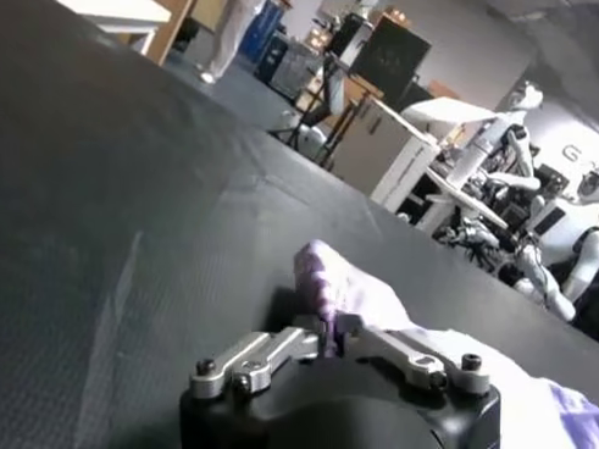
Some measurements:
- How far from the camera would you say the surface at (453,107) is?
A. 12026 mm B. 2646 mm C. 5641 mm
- B.
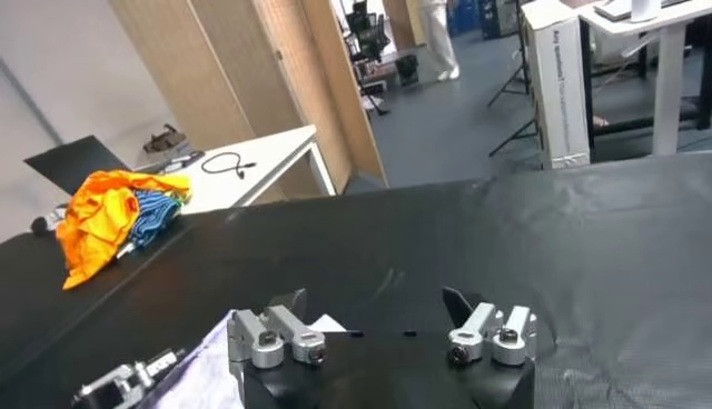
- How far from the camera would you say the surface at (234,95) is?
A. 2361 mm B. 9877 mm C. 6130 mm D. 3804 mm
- A.
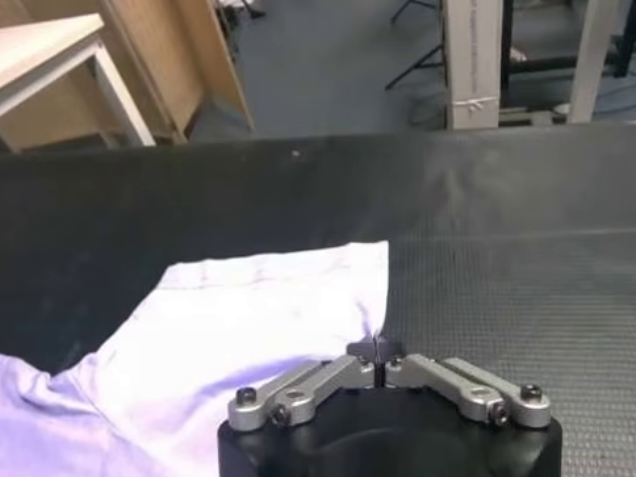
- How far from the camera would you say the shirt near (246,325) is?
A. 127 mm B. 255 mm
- B.
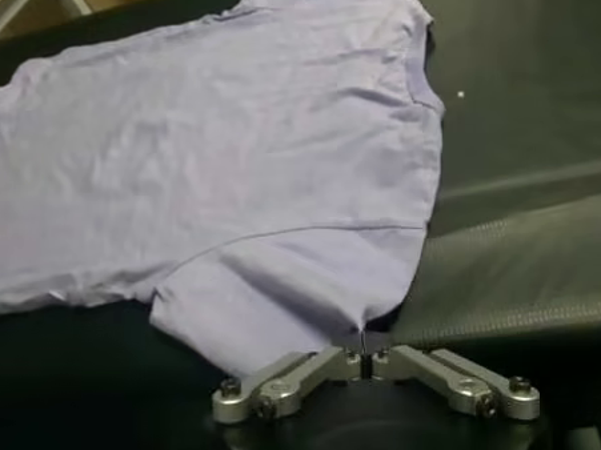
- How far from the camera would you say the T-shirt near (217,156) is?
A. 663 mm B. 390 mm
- B.
